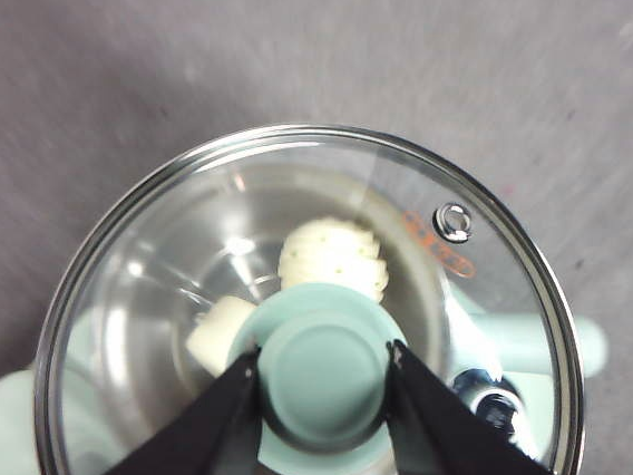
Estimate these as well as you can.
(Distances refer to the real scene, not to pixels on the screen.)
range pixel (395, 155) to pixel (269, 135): 4.1 cm
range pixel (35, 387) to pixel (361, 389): 9.5 cm
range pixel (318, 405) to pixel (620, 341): 35.5 cm
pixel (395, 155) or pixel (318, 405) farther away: Pixel (395, 155)
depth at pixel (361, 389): 10.3 cm
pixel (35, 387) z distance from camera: 14.1 cm
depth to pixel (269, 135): 16.1 cm
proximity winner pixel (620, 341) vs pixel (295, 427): Pixel (295, 427)
